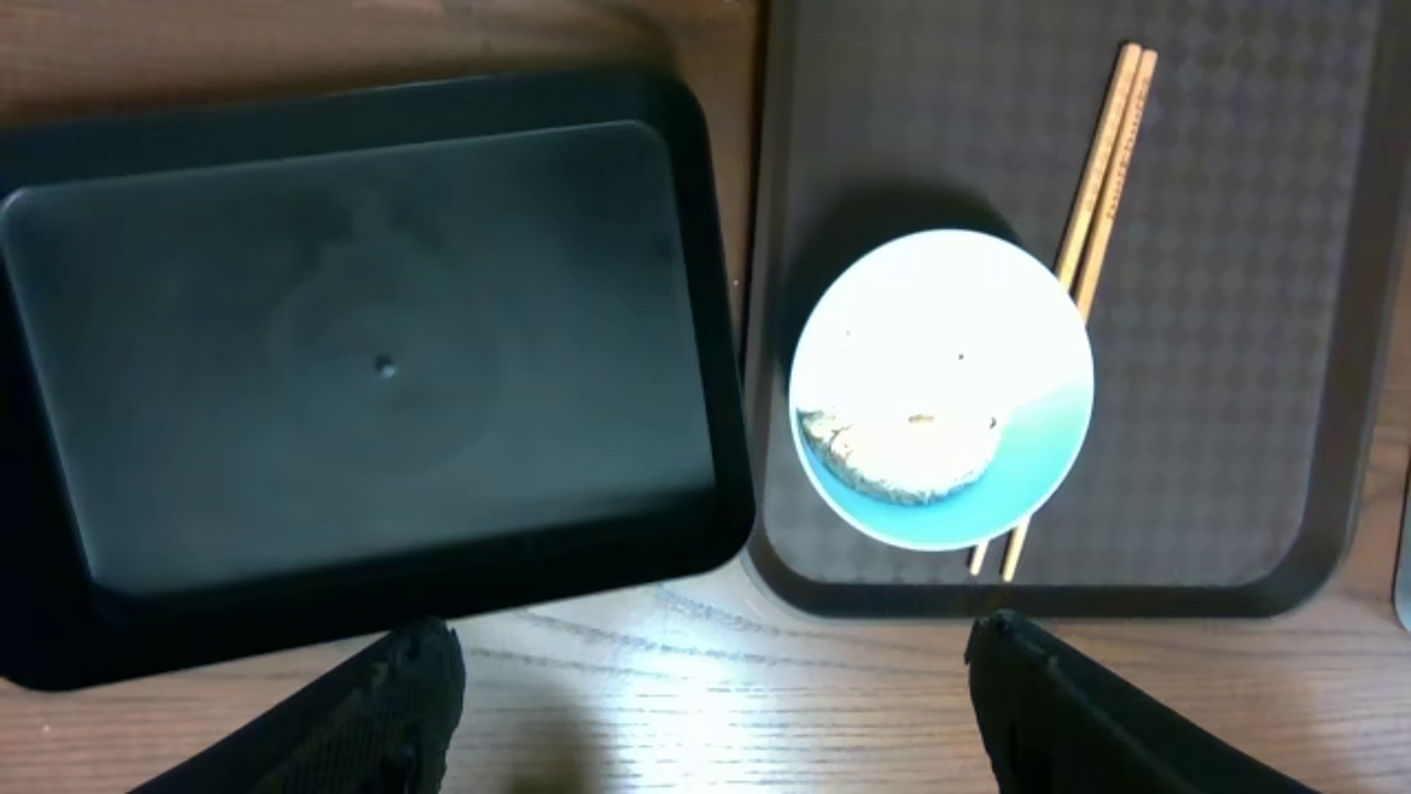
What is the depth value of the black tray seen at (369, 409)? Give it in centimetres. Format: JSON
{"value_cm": 28.8}

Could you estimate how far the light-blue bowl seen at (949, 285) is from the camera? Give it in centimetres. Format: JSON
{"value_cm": 28.6}

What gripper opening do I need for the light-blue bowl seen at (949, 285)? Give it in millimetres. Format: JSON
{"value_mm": 117}

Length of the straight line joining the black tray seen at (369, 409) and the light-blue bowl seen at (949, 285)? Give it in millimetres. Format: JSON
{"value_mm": 238}

